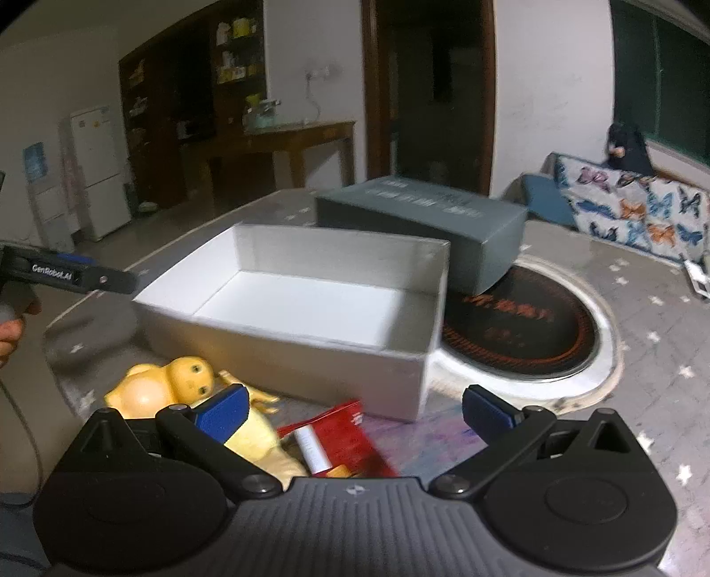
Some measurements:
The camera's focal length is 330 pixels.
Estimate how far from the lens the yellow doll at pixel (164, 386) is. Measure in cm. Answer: about 22.4 cm
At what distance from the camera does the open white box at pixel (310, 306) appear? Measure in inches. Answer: about 14.3 in
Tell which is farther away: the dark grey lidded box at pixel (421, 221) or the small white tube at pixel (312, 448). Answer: the dark grey lidded box
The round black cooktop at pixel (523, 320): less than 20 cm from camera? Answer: nope
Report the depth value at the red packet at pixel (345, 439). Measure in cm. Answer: about 19.9 cm
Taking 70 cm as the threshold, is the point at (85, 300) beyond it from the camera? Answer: nope
